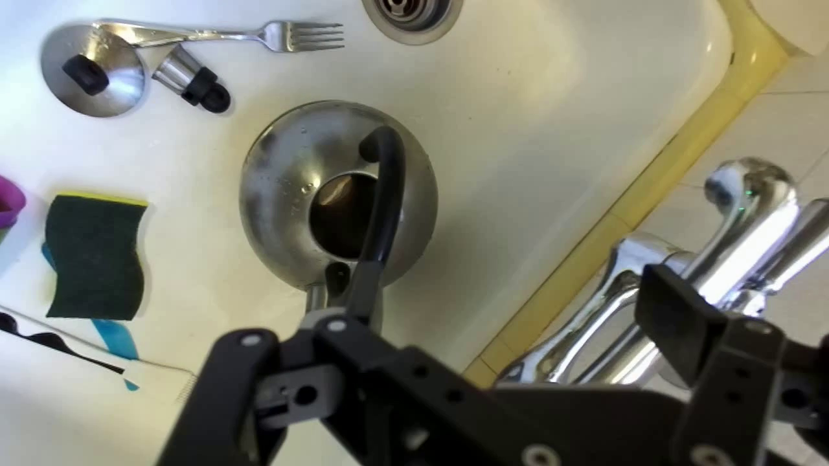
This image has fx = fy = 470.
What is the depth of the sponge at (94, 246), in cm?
44.3
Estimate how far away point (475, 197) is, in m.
0.55
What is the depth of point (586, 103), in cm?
52.6
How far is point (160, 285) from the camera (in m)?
0.48
